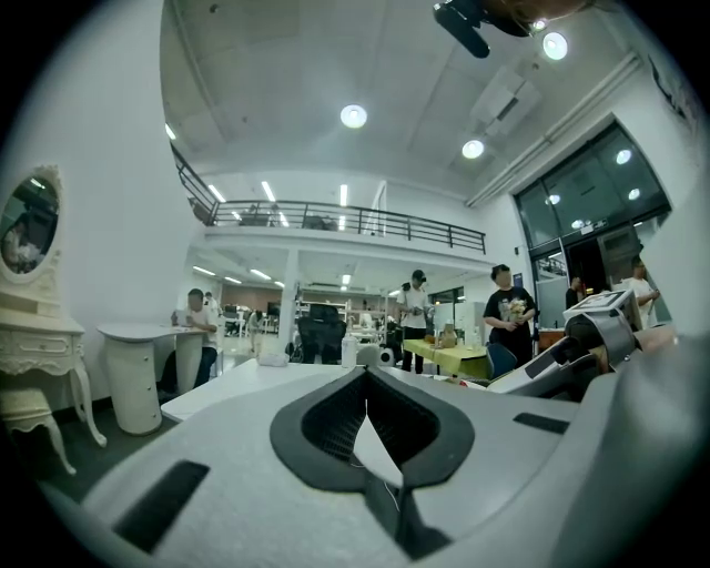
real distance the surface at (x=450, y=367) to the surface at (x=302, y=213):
15 ft.
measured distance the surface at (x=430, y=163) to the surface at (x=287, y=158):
15 ft.
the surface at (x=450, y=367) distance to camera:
4 ft.
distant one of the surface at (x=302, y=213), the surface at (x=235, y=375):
The surface at (x=302, y=213).
